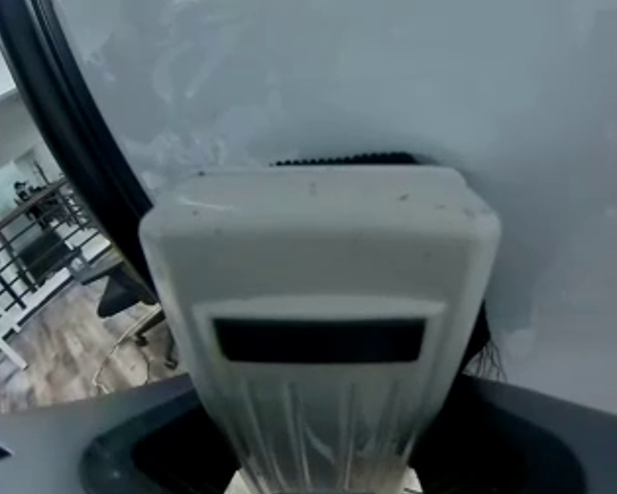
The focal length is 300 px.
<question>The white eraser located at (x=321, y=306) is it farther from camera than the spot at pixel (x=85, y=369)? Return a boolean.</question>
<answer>False</answer>
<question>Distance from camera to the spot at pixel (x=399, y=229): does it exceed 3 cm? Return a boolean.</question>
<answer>True</answer>
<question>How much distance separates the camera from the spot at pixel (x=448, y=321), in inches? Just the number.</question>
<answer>2.0</answer>
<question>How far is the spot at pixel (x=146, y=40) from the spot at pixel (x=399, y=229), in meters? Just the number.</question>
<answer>0.093</answer>
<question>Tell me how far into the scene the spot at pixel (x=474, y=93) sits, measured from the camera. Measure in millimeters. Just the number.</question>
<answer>51</answer>
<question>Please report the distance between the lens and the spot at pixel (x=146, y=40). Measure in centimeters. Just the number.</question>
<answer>7.3</answer>
